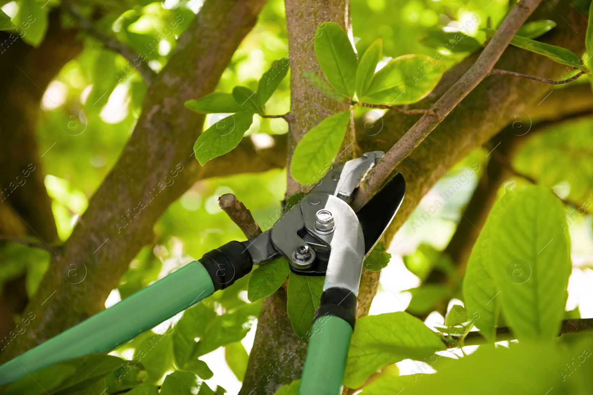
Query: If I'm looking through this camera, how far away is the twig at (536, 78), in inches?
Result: 23.2 inches.
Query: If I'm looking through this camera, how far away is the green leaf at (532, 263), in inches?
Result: 15.7 inches.
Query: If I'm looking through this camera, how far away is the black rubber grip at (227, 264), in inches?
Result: 24.0 inches.
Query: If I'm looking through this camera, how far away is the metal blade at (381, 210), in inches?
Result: 26.6 inches.
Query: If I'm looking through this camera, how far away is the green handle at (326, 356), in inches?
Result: 19.4 inches.
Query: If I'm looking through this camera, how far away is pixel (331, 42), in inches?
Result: 22.0 inches.
